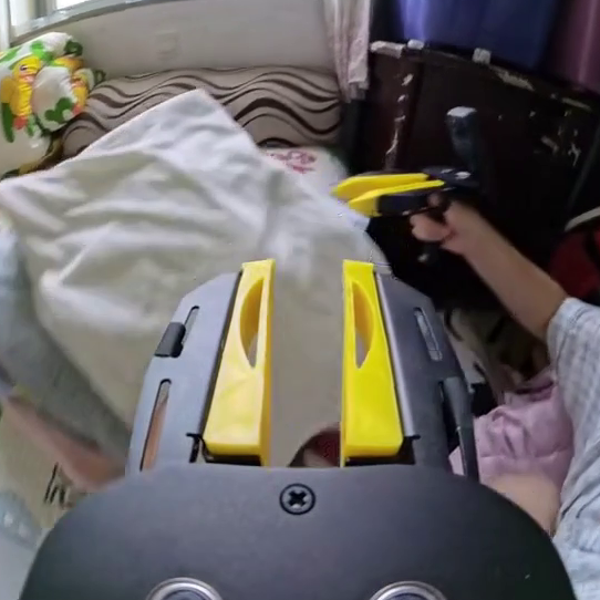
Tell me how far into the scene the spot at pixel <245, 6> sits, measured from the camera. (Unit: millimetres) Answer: 850 mm
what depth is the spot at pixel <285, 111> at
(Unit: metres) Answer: 0.96 m
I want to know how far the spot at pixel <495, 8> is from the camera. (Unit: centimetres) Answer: 43 cm
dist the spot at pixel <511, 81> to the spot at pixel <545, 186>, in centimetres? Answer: 32 cm
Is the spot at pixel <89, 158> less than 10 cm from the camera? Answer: no
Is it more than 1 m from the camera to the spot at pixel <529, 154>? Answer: no
